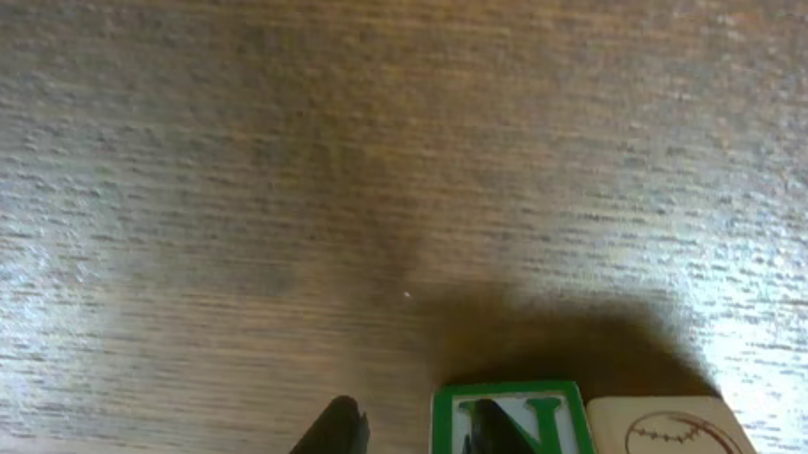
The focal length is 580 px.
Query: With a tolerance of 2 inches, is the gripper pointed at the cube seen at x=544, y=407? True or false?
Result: True
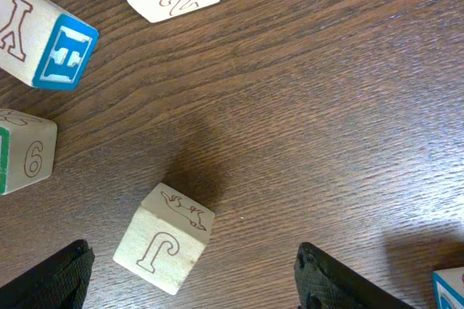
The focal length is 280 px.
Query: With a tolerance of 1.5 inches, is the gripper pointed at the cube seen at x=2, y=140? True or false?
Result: False
